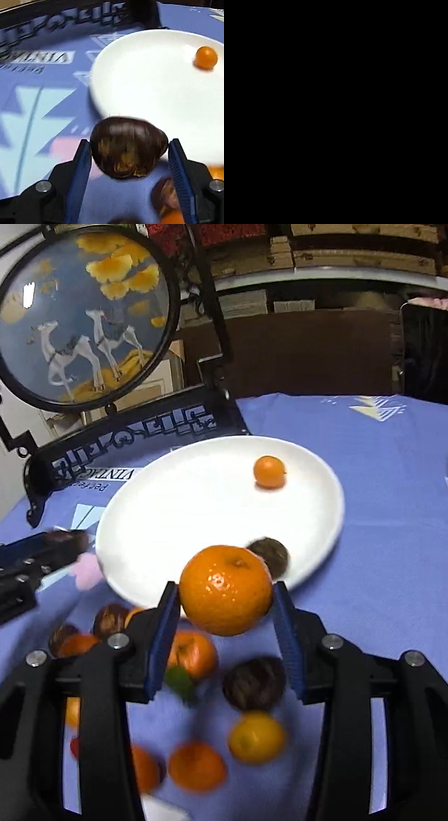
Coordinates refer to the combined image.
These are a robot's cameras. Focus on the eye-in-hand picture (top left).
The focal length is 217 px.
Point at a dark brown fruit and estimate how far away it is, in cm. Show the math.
Location: (128, 147)
Edges: (128, 117), (128, 179)
Span in pixels = 179 - 117 = 62 px
Real span ~ 3.4 cm
Depth = focal length * real span / span in pixels = 217 * 3.4 / 62 = 11.9 cm
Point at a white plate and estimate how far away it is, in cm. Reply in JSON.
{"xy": [134, 85], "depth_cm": 29.3}
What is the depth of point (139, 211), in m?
0.176
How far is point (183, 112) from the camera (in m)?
0.265
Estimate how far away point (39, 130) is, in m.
0.232
